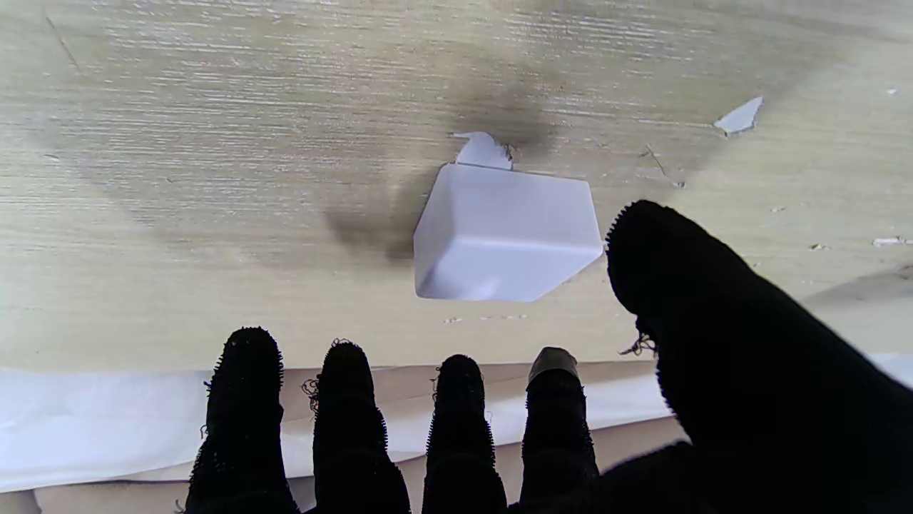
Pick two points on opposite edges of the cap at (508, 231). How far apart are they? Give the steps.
True span ≈ 5.3 cm
Edge pixels: (506, 301), (511, 169)
Apparent span = √((511 - 506)² + (301 - 169)²) = 132 px
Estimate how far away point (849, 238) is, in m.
0.201
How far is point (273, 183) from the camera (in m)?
0.144
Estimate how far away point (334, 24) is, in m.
0.090
